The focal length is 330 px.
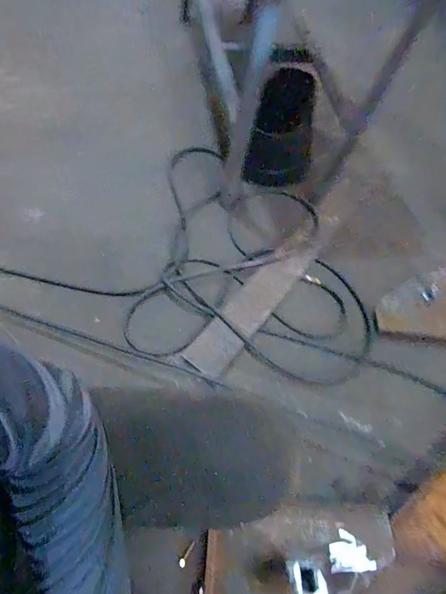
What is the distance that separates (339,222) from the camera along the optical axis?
1100 millimetres

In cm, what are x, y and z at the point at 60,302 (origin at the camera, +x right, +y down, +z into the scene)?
(-44.9, 1.6, 85.2)

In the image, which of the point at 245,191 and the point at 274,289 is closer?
the point at 274,289

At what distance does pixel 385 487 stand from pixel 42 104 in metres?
1.77

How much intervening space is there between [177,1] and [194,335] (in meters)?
1.26

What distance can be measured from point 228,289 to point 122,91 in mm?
995

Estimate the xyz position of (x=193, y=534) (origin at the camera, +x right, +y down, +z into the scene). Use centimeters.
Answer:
(-6.1, 48.1, 63.6)

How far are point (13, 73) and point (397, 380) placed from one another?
1.67 m

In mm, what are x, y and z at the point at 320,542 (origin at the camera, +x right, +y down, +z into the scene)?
(177, 458, 620)

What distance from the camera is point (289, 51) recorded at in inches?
41.49

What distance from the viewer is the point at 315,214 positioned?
43.89 inches

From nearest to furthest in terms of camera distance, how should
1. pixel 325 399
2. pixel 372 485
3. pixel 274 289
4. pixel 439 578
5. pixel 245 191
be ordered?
pixel 439 578 < pixel 372 485 < pixel 325 399 < pixel 274 289 < pixel 245 191

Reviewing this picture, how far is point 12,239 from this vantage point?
1162 mm

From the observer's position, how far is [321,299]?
3.210ft

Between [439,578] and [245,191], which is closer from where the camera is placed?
[439,578]

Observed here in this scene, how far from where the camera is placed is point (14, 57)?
1.21m

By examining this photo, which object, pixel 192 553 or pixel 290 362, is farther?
pixel 290 362

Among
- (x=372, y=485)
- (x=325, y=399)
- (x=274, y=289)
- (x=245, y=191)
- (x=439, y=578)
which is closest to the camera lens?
(x=439, y=578)

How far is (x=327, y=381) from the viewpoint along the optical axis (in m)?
0.87

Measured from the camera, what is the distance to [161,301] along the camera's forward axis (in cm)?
87.0

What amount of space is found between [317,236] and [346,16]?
0.56 meters

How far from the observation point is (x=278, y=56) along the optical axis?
3.485 ft

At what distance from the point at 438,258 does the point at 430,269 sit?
1.54 inches
